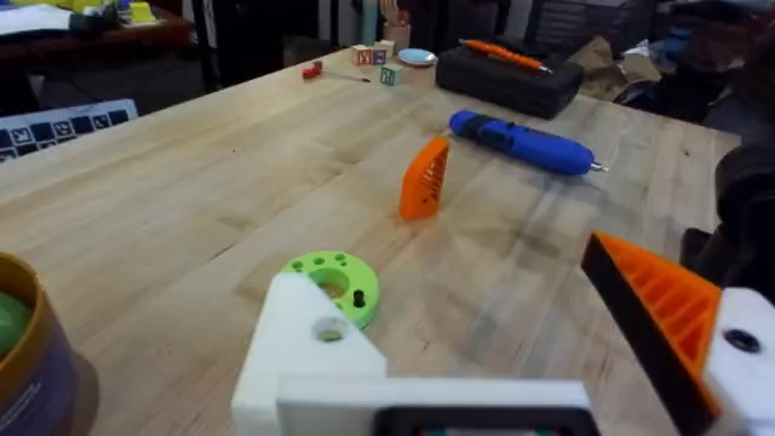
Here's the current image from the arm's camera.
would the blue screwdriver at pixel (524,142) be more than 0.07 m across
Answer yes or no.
no
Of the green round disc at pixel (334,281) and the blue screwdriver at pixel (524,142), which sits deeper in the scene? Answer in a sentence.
The farther one is the blue screwdriver.
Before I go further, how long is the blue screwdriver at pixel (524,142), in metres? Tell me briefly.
About 0.23 m.
